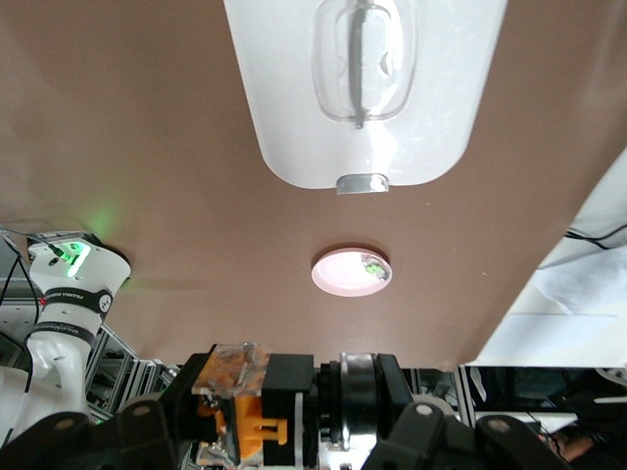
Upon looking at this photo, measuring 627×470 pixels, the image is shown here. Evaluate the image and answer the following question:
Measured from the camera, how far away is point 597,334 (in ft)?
3.770

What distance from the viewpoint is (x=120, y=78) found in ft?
1.763

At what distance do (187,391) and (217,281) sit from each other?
2.826 feet

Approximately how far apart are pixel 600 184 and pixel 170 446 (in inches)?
31.86

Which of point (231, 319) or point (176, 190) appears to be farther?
point (231, 319)

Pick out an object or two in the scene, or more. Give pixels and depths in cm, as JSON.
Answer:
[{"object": "switch", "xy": [256, 424], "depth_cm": 12.1}]

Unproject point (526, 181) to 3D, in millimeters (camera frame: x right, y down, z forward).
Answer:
(372, -102, 668)

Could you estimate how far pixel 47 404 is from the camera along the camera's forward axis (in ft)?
2.350

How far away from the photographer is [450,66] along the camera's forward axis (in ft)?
1.167

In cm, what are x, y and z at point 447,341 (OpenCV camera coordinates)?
(41.5, 32.4, 120.2)

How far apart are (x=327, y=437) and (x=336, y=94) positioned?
1.098ft

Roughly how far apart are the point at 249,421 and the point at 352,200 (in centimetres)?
61.7

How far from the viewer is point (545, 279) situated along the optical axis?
911 mm

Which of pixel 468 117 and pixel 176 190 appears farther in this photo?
pixel 176 190

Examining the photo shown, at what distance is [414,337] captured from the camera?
1.183 m

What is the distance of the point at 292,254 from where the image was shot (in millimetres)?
860

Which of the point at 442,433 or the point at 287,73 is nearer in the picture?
the point at 442,433

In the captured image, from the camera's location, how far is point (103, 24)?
48.1 cm
